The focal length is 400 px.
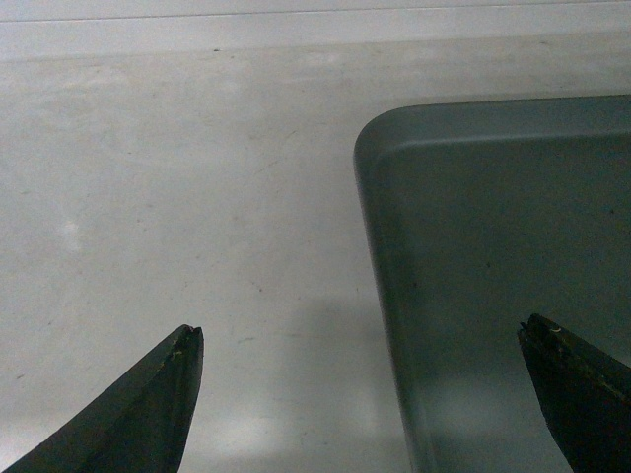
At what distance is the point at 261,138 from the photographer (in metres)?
0.208

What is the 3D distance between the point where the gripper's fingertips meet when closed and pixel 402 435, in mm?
46

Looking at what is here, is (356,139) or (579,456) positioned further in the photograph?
(356,139)

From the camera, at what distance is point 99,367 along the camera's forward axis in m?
0.138

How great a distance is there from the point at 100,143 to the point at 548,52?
0.921 feet

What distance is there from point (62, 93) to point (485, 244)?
0.246 meters

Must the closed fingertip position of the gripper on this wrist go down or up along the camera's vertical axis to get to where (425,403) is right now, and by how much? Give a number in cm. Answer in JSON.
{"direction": "down", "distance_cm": 2.9}

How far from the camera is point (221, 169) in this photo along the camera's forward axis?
19.3cm

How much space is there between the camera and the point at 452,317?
0.482 feet

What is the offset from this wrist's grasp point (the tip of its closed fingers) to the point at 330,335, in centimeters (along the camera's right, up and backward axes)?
(-0.5, -1.1, -4.3)

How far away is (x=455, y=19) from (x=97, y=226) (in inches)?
9.62

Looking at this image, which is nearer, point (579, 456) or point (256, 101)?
point (579, 456)

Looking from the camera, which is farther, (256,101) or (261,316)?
(256,101)

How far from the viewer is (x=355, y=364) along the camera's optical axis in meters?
0.137

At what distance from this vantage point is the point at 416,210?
0.174 m

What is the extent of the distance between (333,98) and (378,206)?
0.293ft

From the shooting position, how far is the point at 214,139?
0.207 m

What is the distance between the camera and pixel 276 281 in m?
0.157

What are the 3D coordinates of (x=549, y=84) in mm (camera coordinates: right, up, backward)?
(145, 100, -248)

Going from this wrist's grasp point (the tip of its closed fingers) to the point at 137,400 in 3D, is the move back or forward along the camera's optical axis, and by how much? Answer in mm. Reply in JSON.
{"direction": "back", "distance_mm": 28}

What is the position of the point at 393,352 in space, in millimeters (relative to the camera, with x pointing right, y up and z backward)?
(25, -37, -135)

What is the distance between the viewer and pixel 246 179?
190 millimetres

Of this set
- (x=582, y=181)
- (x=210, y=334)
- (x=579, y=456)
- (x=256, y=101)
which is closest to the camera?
(x=579, y=456)

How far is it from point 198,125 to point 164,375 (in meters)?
0.166

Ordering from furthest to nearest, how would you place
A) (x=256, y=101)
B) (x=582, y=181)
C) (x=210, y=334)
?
(x=256, y=101) → (x=582, y=181) → (x=210, y=334)

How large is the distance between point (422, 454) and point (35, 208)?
0.189 meters

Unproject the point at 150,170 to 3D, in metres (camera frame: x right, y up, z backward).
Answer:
(-0.083, 0.035, -0.194)
